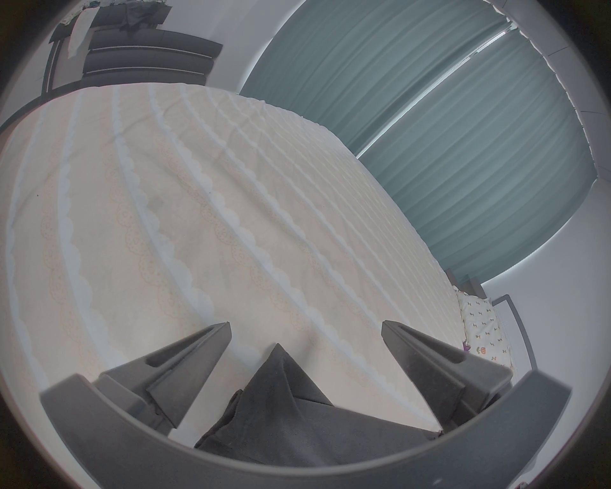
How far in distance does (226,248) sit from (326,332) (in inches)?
5.49

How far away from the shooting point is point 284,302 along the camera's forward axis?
159 mm

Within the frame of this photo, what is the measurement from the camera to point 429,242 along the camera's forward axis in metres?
1.324

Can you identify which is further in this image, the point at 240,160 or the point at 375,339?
the point at 240,160

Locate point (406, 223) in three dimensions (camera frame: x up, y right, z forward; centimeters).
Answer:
(12.5, 59.7, 88.1)

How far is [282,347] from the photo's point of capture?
0.125 meters

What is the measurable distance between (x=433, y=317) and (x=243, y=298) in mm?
585

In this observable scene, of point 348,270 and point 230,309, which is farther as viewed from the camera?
point 348,270

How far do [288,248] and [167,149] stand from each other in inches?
8.22

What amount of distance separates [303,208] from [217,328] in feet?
0.735

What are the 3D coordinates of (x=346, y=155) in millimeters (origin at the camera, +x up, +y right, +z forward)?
(484, 225, 818)

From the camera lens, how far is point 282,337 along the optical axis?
0.138 metres

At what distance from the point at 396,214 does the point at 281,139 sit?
717mm

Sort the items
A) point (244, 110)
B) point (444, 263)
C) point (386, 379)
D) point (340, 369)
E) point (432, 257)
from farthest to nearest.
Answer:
point (444, 263) → point (432, 257) → point (244, 110) → point (386, 379) → point (340, 369)

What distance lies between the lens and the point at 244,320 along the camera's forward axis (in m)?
0.127

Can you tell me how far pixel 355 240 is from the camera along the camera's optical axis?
0.324m

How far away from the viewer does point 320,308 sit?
18.3 cm

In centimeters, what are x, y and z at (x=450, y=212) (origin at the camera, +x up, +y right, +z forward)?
(27.4, 124.9, 111.7)

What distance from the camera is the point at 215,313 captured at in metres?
0.115

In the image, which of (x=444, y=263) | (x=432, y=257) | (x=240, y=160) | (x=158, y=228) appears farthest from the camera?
(x=444, y=263)

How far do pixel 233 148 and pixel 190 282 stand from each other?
0.231 m

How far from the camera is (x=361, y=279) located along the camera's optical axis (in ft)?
0.874

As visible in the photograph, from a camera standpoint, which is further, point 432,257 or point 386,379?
point 432,257
